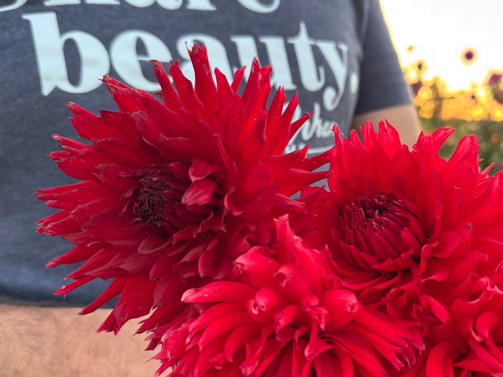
The span of the dahlia flower center at pixel 381,223 from edge to edge is 46 millimetres.
Looking through the camera, the bouquet of red dahlias at pixel 344,285 is about 474 millimetres away.
The depth of the dahlia flower center at pixel 381,223 is 478 millimetres.
